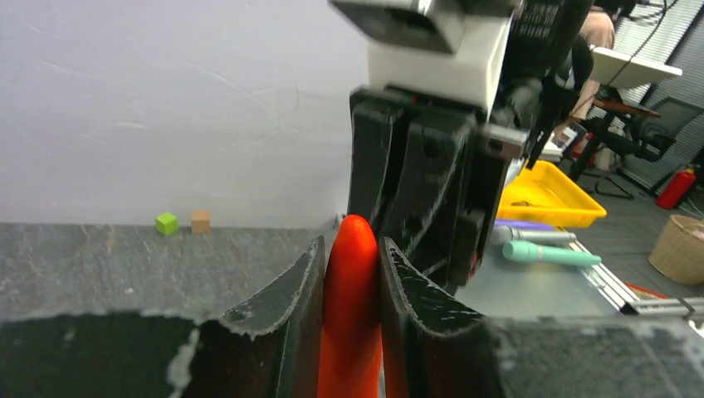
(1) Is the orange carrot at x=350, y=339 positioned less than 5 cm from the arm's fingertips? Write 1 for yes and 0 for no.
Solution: 1
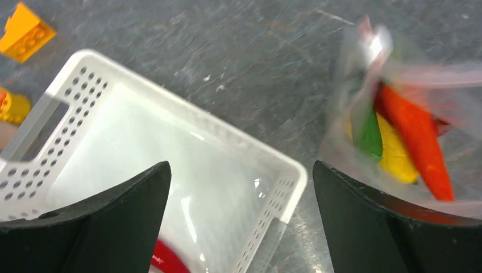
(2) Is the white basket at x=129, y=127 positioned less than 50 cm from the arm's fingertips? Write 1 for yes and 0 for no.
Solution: 1
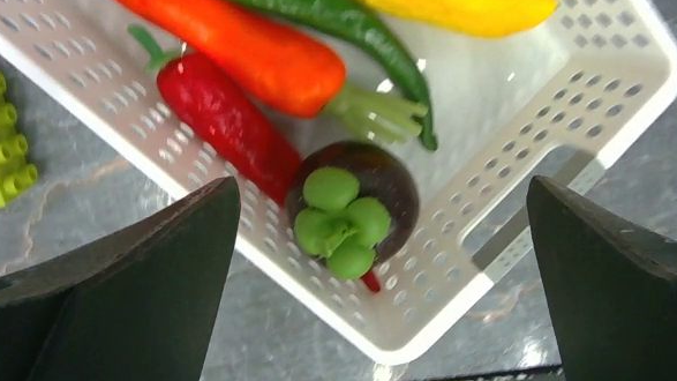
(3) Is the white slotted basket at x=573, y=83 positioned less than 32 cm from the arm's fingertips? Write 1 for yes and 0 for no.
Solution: 1
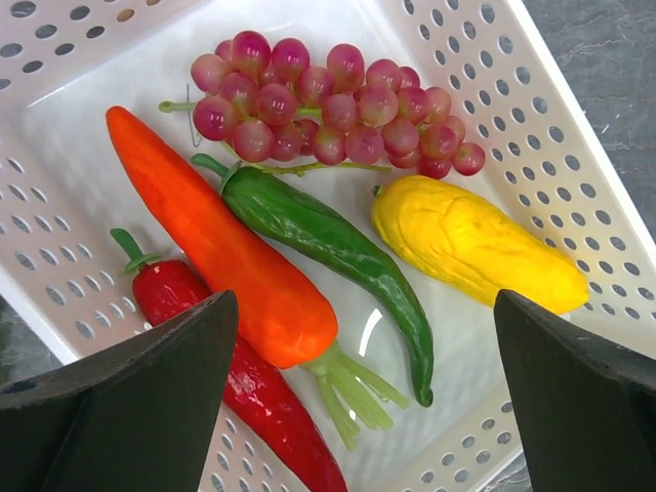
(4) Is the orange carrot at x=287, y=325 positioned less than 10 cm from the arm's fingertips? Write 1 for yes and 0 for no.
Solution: 1
